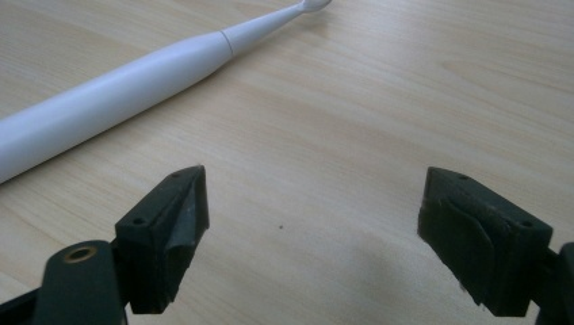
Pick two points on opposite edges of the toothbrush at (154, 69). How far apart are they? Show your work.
Physical span ≈ 2.5 cm
Edges: (147, 55), (168, 96)
Span in pixels = √((168 - 147)² + (96 - 55)²) = 46 px
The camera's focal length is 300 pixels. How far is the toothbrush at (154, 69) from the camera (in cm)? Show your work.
Distance = focal length · physical span / span in pixels = 300 · 2.5 / 46 = 16.3 cm
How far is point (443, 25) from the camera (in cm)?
19.7
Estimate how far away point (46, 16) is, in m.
0.219
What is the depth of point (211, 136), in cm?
16.1
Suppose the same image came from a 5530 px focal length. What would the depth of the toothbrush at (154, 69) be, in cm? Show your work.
Distance = focal length · physical span / span in pixels = 5530 · 2.5 / 46 = 300.5 cm
